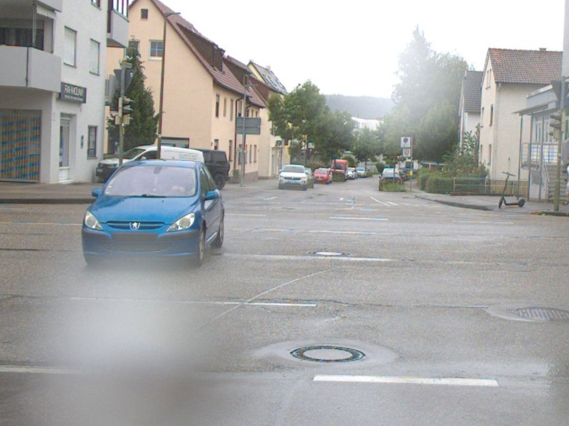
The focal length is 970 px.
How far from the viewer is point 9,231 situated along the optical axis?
19323 mm

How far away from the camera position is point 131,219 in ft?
47.7

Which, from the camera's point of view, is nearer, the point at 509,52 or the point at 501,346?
the point at 501,346

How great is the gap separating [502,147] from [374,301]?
59.1 metres

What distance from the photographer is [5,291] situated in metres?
12.4

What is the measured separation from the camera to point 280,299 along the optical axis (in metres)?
12.0

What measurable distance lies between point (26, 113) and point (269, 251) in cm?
2173

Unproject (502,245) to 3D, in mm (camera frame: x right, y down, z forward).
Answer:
(4030, 580, 17781)

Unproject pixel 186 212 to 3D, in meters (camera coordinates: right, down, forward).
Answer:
(-1.45, -0.01, 14.74)

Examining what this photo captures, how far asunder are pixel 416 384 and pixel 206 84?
181 ft

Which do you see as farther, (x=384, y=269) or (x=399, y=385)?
(x=384, y=269)

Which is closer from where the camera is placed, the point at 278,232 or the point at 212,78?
the point at 278,232

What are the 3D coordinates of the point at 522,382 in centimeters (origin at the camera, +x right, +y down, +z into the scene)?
(194, 132, 783)

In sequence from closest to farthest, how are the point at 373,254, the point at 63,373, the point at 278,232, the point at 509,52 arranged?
the point at 63,373 < the point at 373,254 < the point at 278,232 < the point at 509,52

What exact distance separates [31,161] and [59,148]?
117 centimetres

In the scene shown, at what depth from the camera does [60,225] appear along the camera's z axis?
20793 millimetres

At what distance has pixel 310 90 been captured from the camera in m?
73.6

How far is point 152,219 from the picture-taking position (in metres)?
14.5

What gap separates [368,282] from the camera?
13.2 metres

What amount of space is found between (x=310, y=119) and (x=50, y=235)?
55.2 meters

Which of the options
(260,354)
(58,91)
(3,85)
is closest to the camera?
(260,354)

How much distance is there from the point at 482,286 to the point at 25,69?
2279 cm

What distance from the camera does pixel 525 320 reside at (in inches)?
425
